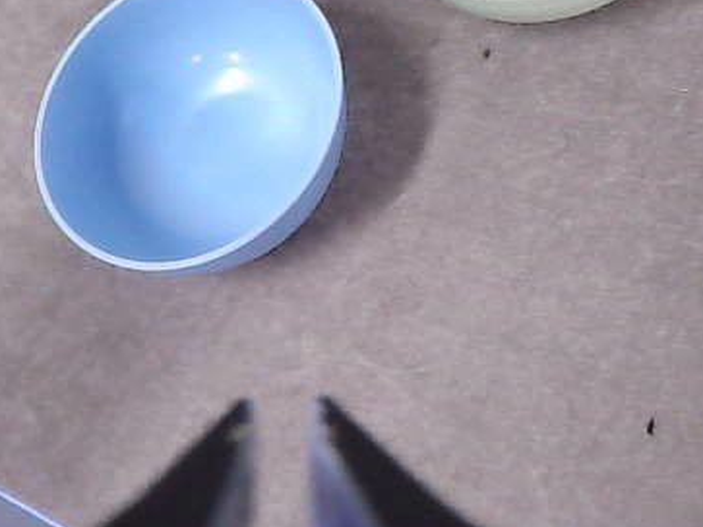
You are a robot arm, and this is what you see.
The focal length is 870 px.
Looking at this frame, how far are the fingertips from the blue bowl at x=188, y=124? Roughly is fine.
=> about 0.29 m
